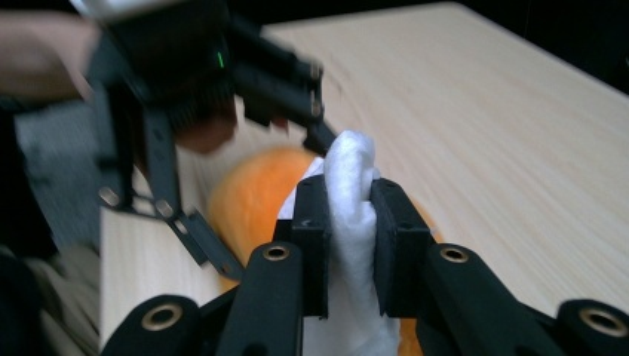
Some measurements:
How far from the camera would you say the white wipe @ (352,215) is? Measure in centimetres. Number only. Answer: 8.4
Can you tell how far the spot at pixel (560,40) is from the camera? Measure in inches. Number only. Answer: 50.1
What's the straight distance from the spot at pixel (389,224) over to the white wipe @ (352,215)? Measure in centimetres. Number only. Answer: 1.2
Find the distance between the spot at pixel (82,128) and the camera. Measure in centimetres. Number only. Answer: 130.6
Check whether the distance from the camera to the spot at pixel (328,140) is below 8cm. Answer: no
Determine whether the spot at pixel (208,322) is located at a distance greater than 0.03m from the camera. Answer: yes
